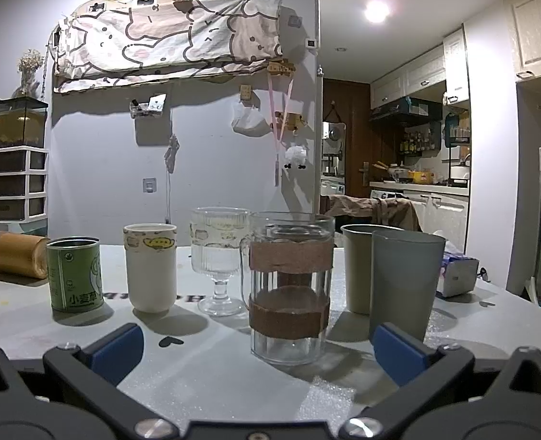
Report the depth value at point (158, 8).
121 centimeters from the camera.
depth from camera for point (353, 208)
It's 136 centimeters away.
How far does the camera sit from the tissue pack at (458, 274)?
About 46 centimeters.
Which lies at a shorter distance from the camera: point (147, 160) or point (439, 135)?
point (147, 160)
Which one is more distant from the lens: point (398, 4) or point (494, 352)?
It's point (398, 4).
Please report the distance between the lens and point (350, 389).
The camera is 25 centimeters from point (350, 389).
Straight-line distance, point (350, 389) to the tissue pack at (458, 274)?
Estimated: 30 centimeters.
